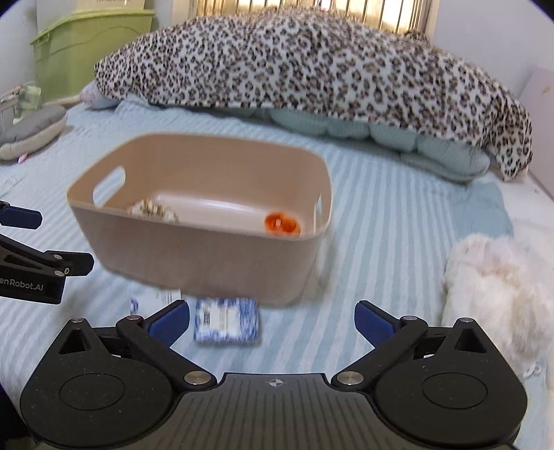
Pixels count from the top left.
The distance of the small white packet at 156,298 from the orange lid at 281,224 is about 196 millimeters.
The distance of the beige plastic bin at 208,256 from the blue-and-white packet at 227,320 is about 68 millimeters.
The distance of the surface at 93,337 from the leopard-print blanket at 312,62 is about 707 millimeters.
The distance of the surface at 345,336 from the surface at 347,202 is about 269 millimeters.
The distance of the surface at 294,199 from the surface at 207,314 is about 220 millimeters.
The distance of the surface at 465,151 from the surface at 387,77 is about 293 millimeters.
